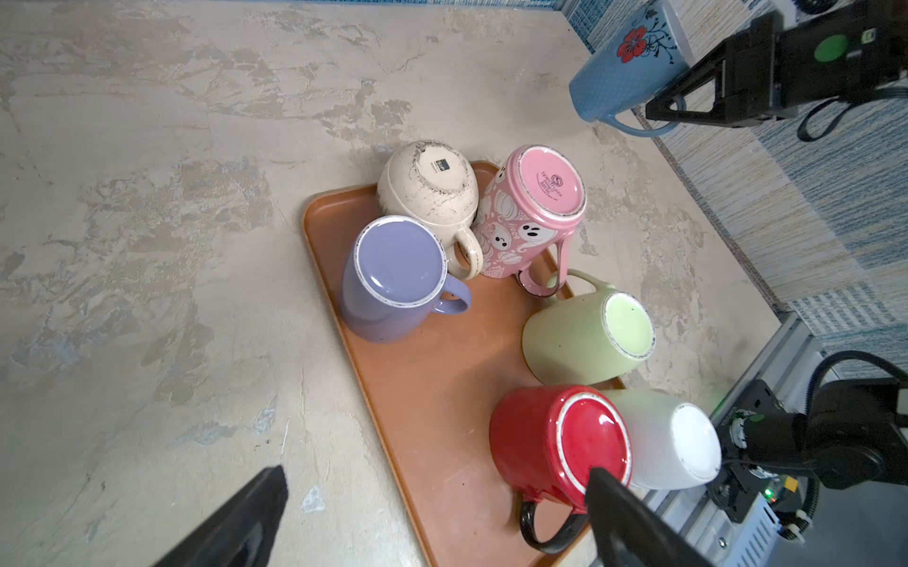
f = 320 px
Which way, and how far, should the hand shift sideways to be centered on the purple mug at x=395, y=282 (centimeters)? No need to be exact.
left: 3 cm
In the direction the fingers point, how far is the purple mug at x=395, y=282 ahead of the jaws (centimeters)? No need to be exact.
about 15 cm
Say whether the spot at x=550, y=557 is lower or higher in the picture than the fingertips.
lower
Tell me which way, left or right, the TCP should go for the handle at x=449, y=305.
right
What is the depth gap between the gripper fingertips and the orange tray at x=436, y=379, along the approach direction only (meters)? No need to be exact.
about 0.17 m
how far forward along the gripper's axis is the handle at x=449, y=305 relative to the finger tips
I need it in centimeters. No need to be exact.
about 21 cm
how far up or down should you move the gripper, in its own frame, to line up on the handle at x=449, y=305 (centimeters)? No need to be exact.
down: 8 cm
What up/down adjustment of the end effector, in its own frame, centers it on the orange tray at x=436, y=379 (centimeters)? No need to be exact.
down: 14 cm
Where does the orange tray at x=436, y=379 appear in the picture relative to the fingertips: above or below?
above
